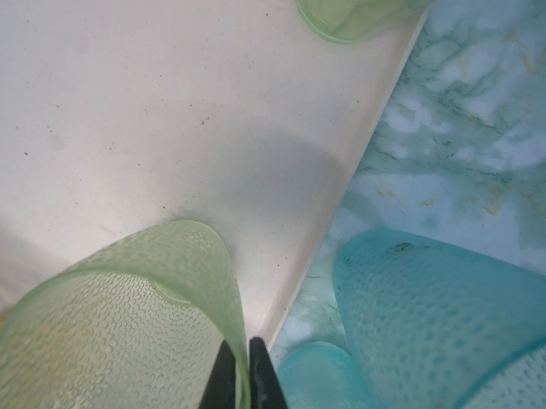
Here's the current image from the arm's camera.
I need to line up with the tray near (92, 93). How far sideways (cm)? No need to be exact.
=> 8 cm to the left
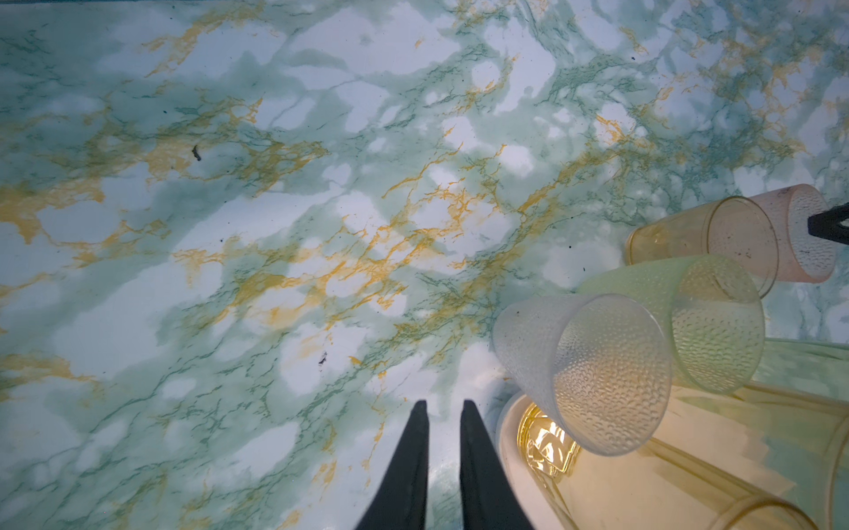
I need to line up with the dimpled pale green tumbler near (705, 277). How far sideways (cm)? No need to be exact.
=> 17 cm to the right
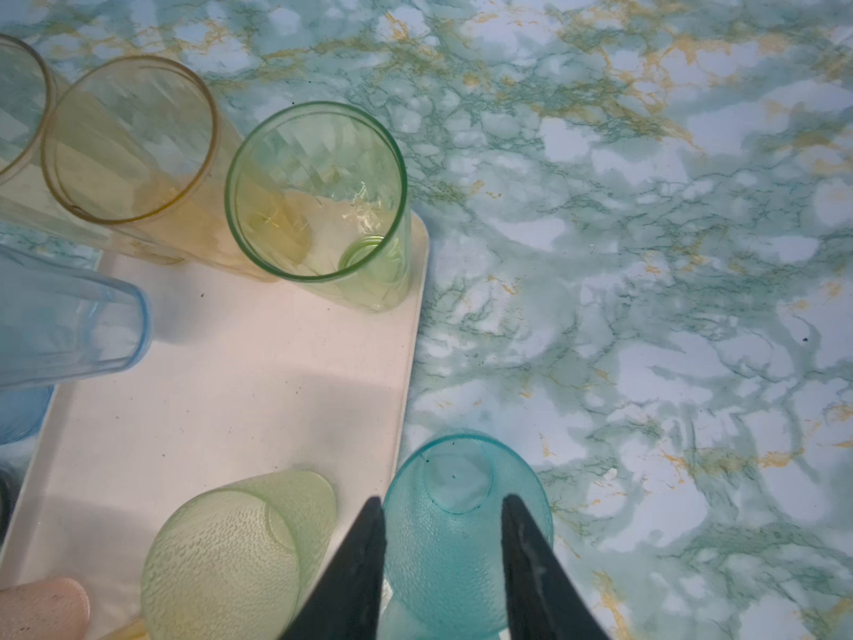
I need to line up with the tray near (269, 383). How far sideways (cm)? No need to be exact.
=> 13 cm to the left
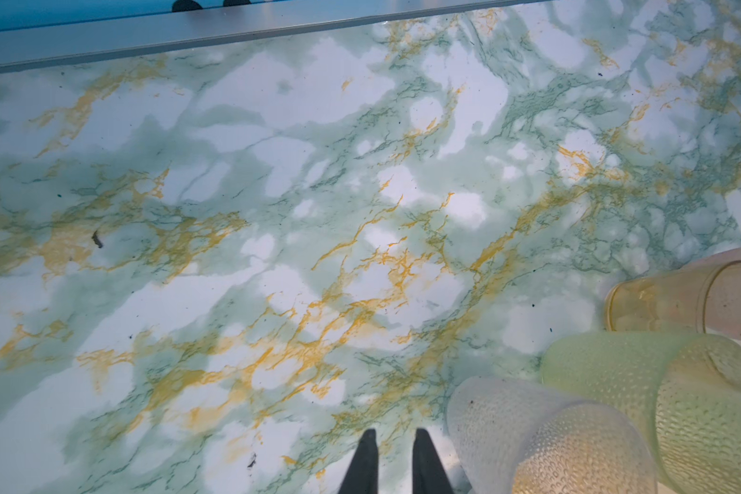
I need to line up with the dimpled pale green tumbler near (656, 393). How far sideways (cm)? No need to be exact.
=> 13 cm to the right
